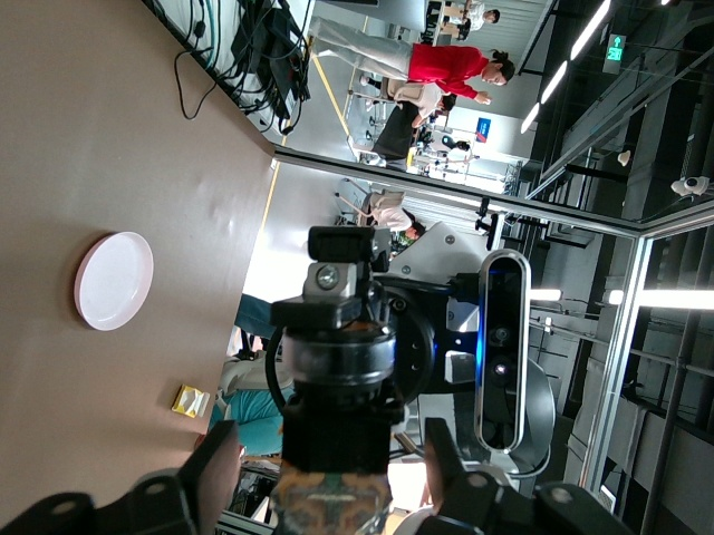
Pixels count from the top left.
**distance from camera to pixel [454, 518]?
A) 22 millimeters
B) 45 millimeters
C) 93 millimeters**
C) 93 millimeters

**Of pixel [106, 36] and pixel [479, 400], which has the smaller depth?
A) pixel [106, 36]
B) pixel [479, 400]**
B) pixel [479, 400]

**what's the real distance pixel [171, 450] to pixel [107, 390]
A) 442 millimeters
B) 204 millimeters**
A) 442 millimeters

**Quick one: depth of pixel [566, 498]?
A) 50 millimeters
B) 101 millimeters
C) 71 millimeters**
B) 101 millimeters

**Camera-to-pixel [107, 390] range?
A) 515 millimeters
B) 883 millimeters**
B) 883 millimeters

